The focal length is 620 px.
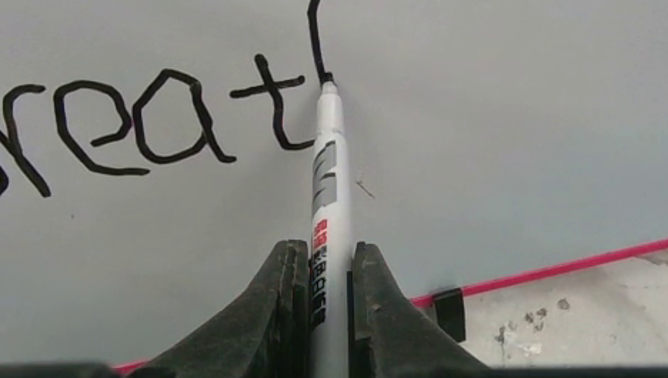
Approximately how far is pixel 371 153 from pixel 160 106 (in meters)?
0.074

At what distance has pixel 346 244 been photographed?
0.142 m

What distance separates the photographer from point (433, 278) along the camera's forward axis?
26.5 centimetres

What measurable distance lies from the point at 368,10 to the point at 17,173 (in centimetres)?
12.5

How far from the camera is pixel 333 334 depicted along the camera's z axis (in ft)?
0.297

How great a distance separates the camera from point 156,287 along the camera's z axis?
243mm

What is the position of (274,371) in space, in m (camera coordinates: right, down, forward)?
(-0.007, 0.022, 0.075)

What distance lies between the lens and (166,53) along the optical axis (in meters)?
0.188

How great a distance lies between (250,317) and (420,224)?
15.6 cm

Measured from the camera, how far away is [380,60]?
0.656ft

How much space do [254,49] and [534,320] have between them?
0.197 m

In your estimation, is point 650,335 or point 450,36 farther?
point 650,335

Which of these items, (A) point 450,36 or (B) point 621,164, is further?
(B) point 621,164

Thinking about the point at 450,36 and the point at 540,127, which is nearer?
the point at 450,36

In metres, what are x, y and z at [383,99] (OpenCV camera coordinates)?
(0.017, -0.030, 0.209)

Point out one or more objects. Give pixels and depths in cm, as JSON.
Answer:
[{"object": "white marker", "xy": [326, 190], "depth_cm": 16.0}]

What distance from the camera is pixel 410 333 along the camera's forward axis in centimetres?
9.0

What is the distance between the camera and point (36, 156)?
0.660 ft
